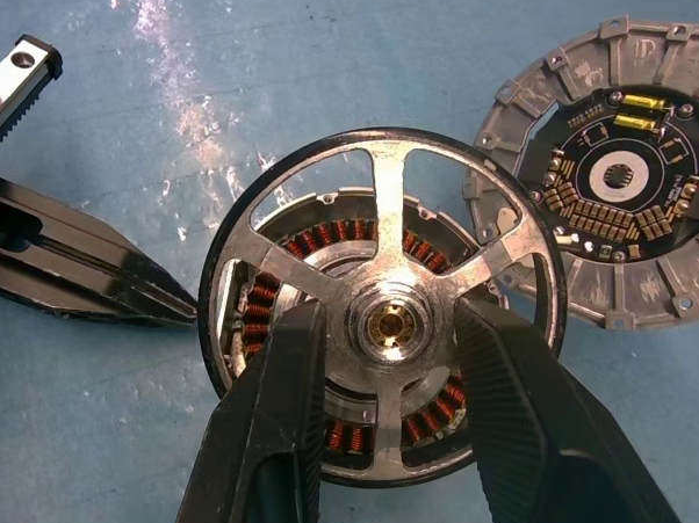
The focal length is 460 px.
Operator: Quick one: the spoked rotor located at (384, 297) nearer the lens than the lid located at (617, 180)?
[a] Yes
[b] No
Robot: [a] Yes
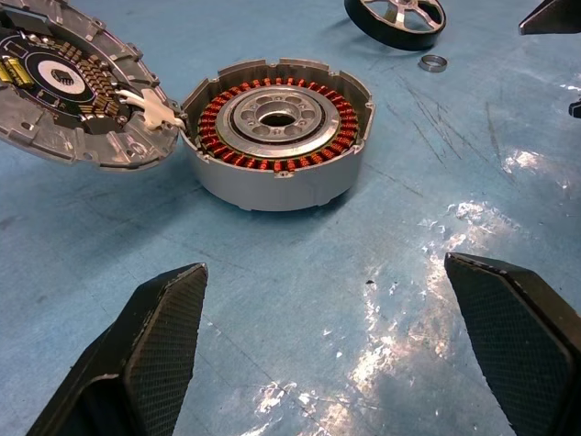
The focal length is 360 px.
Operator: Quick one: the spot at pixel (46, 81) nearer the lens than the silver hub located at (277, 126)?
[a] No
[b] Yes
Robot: [b] Yes
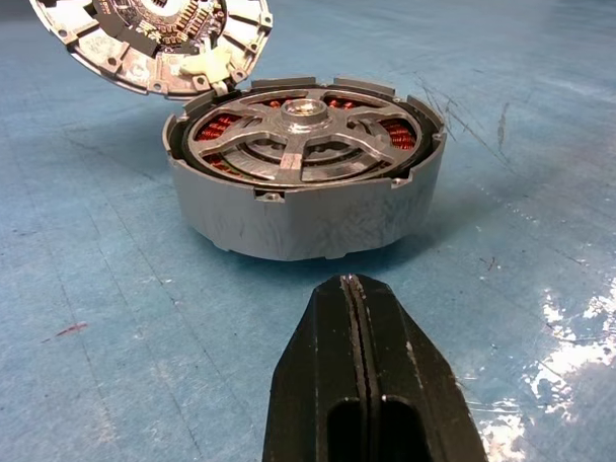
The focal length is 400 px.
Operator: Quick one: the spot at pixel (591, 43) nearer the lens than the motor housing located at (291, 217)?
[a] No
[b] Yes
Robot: [a] No
